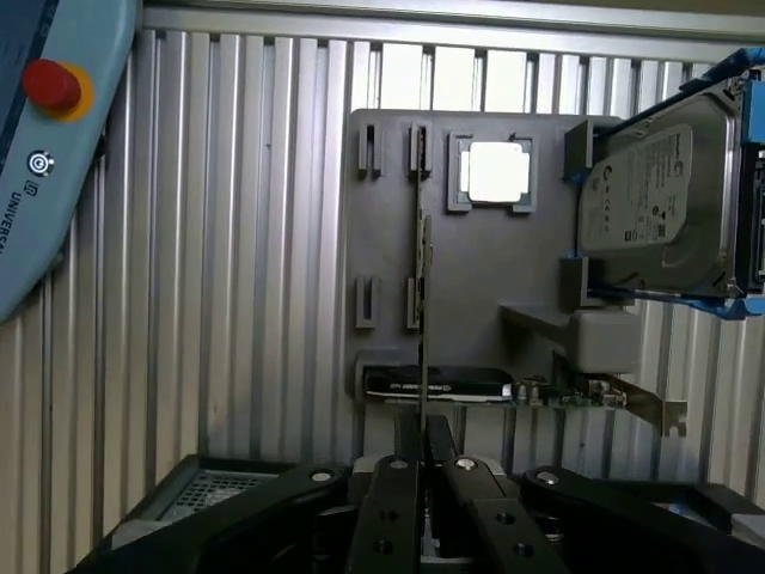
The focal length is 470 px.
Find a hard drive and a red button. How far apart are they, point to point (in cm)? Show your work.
Hard drive: at (671, 202), depth ≈ 24.5 cm
Red button: at (51, 86), depth ≈ 28.6 cm
Difference across the image ≈ 36.4 cm
Depth difference = 28.6 - 24.5 = 4.1 cm
Distance = √(difference across the image² + depth difference²) = √(36.4² + 4.1²) = 36.6 cm
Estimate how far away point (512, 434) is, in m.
0.369
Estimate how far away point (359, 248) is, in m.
0.353
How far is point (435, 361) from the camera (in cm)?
35.7
